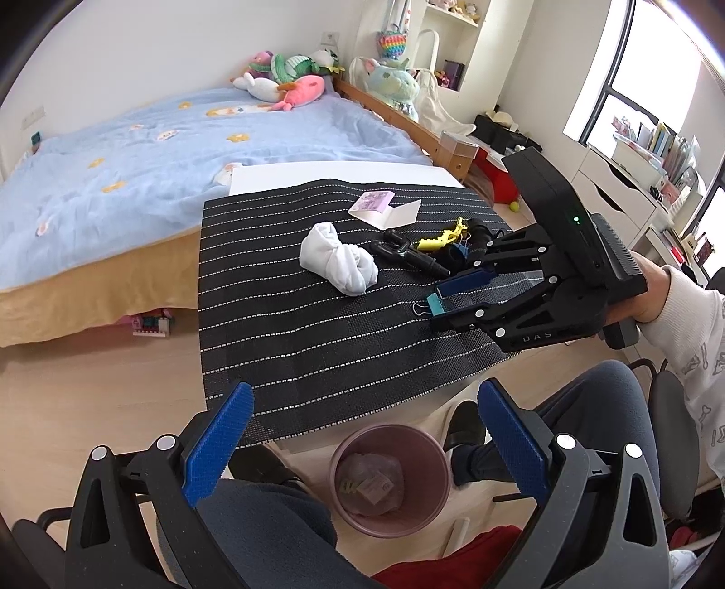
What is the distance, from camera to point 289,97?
841 mm

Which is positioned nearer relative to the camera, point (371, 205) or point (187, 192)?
point (371, 205)

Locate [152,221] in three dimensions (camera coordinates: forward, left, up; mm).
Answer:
(383, 391, 158)

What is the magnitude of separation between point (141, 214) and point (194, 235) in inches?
5.04

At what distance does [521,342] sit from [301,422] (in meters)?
0.156

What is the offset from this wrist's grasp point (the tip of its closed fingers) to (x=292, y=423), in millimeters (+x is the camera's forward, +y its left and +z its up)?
(41, 49, -44)

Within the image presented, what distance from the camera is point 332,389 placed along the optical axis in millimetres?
190

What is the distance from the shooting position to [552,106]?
1.061 meters

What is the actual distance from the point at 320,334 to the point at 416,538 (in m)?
0.607

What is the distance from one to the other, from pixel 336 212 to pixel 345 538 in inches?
25.31

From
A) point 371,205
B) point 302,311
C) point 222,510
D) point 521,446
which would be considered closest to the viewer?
point 521,446

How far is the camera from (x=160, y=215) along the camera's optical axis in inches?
15.28

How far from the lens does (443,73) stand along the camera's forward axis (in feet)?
3.793

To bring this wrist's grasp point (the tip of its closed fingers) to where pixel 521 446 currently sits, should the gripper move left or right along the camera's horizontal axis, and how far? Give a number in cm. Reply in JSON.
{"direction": "right", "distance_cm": 4.9}

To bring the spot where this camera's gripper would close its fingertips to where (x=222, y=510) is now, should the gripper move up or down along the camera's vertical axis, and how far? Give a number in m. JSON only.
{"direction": "down", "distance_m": 0.086}

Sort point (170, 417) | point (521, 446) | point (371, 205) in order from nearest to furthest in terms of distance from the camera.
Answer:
1. point (521, 446)
2. point (371, 205)
3. point (170, 417)

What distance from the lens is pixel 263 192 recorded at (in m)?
0.326

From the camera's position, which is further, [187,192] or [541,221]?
[187,192]

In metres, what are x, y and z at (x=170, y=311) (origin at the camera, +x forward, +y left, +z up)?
(0.657, 0.561, -0.011)

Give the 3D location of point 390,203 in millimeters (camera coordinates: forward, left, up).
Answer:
(354, -33, 138)

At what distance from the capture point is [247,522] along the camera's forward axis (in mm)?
117

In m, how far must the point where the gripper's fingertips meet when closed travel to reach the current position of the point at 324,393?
0.069

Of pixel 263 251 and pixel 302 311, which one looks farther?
pixel 263 251

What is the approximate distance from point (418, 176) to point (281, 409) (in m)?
0.416

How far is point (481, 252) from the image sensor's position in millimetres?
275

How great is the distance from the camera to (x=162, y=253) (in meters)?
0.421

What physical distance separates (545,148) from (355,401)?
6.079 ft
